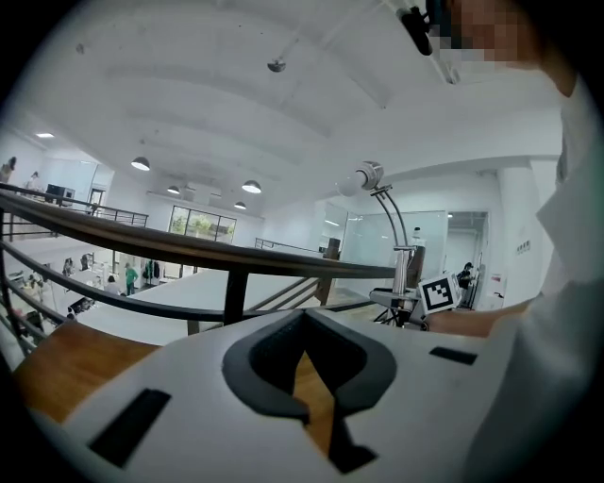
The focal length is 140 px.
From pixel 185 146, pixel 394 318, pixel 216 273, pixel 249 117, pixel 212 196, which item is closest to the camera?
pixel 394 318

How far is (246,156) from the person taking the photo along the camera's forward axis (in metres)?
3.840

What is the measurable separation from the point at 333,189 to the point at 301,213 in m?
1.656

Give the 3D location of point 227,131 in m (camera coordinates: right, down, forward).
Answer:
(-1.901, -2.823, 2.865)

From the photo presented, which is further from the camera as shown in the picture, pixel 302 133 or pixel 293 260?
pixel 302 133

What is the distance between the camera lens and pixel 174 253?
30.3 centimetres

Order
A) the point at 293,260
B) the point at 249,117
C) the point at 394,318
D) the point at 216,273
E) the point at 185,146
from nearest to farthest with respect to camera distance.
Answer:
the point at 394,318
the point at 293,260
the point at 216,273
the point at 249,117
the point at 185,146

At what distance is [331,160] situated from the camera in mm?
2645

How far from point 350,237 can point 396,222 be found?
1.478 metres

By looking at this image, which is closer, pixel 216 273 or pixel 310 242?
pixel 216 273

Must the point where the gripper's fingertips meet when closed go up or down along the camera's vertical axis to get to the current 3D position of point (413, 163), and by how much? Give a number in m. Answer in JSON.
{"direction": "up", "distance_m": 0.964}

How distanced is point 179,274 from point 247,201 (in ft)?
16.062

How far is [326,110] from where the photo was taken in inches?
84.86

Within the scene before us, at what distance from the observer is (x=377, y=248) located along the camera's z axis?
3.631 meters

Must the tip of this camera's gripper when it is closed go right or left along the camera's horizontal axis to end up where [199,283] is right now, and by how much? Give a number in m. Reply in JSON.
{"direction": "left", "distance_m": 1.297}

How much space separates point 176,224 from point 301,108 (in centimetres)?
686.9

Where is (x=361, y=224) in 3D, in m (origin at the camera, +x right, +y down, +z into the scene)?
(1.833, -0.511, 4.170)

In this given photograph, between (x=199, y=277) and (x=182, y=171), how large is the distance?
595.3 centimetres

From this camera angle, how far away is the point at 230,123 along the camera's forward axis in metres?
2.603

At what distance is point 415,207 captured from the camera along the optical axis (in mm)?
2737

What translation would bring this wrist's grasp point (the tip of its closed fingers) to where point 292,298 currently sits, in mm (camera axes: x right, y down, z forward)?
(-174, 882, 2124)

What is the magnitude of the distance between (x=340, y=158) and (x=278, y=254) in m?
2.663

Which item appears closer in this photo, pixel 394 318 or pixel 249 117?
pixel 394 318

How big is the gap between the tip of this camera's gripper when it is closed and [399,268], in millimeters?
298

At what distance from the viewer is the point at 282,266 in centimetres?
46.5

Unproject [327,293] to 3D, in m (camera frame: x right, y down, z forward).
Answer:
(0.444, 0.941, 2.450)

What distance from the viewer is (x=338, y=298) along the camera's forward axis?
3.323 meters
